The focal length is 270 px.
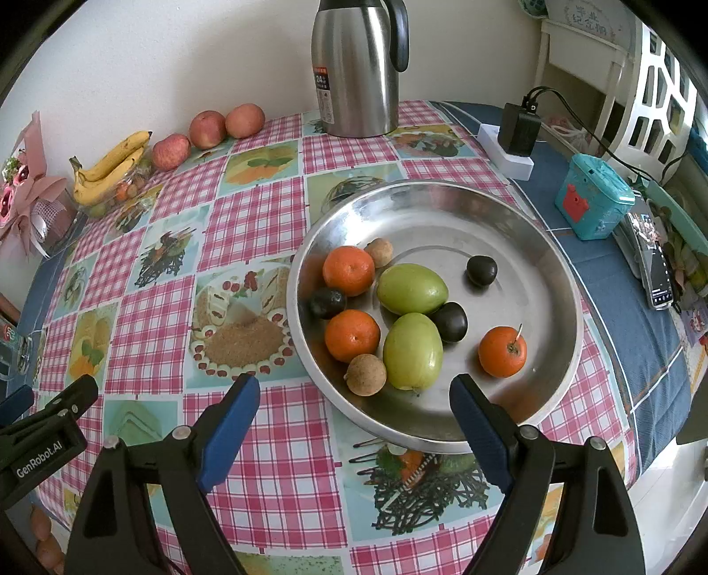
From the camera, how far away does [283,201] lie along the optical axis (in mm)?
287

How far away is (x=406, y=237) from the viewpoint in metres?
0.24

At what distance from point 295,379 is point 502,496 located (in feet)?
0.57

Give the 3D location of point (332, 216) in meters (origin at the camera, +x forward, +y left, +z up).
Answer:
(0.221, 0.018, 0.075)

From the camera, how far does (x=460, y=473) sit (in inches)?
5.74

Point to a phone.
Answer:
(651,261)

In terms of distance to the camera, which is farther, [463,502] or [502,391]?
[502,391]

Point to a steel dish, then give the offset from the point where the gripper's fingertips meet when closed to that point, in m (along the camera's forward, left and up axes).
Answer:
(522, 230), offset (0.082, -0.157, 0.105)

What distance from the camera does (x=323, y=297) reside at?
0.18 m

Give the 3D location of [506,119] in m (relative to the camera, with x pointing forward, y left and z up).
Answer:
(0.246, -0.197, 0.238)

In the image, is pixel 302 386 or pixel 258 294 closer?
pixel 302 386

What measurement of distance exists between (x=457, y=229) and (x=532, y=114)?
203 millimetres

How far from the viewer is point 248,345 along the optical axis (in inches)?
8.10

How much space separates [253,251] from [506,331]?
0.23 meters

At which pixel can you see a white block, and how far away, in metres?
[510,162], 0.271 metres

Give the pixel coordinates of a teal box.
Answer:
(593, 199)

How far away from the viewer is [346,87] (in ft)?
0.93

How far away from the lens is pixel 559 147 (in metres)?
0.35

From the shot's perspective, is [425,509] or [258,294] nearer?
[425,509]

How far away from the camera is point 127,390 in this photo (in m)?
0.19

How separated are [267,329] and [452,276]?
161 mm
